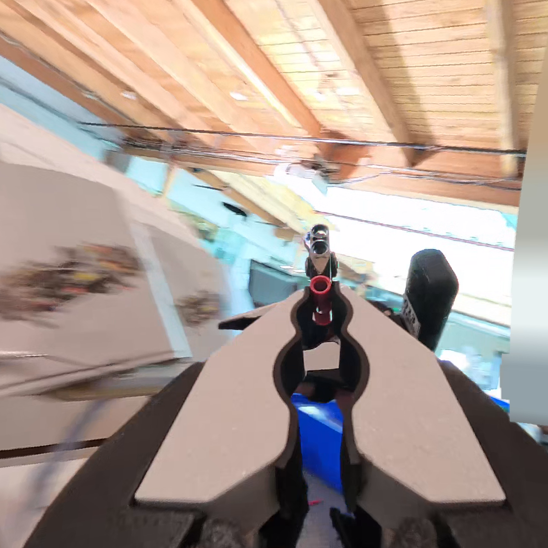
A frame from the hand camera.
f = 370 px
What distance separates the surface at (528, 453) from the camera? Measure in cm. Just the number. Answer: 6.1
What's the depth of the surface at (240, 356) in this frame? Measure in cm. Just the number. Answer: 9.6
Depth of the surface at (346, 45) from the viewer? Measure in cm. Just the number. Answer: 338.5
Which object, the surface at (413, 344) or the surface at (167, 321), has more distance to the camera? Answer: surface at (167, 321)
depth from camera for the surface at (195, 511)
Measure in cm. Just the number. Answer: 5.9
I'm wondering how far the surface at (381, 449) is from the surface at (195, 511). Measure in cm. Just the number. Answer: 3.5
